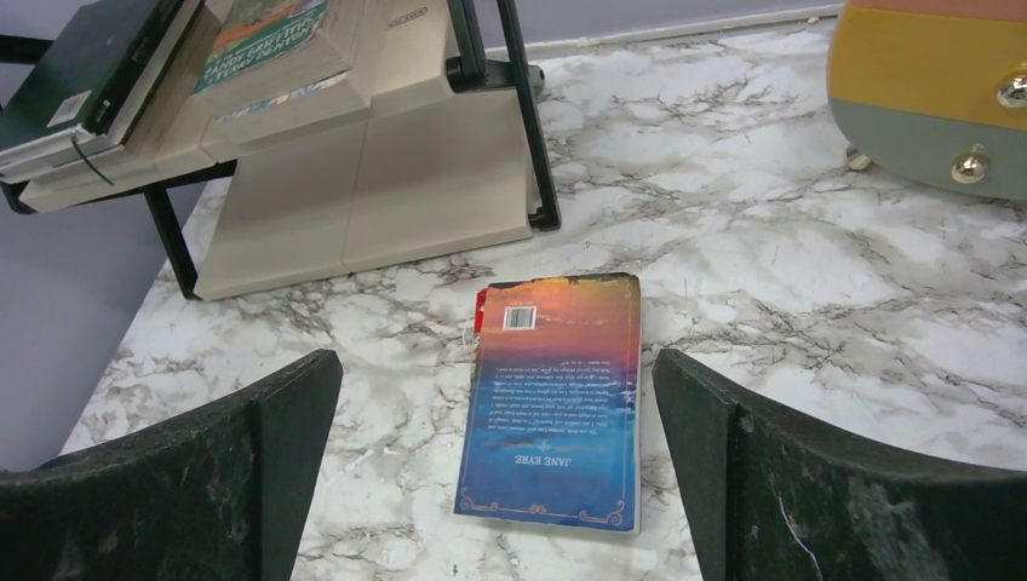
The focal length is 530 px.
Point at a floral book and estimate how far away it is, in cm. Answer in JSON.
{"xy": [550, 442], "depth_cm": 42.1}
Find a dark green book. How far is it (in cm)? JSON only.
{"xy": [66, 103], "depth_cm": 42.9}
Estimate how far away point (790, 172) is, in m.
0.506
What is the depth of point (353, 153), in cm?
70.1
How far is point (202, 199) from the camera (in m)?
0.821
